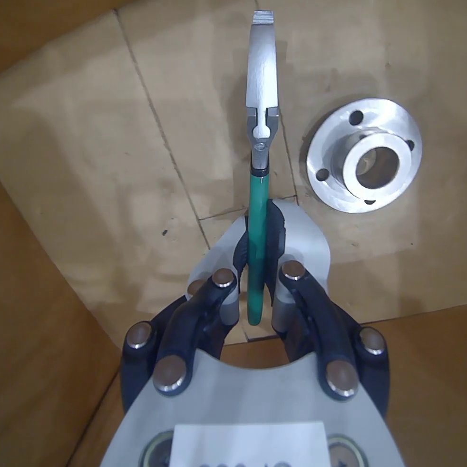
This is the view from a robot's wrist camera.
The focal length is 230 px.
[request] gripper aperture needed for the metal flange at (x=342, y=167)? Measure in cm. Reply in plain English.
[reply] I'd estimate 5.6 centimeters.
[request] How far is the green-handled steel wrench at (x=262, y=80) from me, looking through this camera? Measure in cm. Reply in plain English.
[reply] Estimated at 8.4 centimeters.
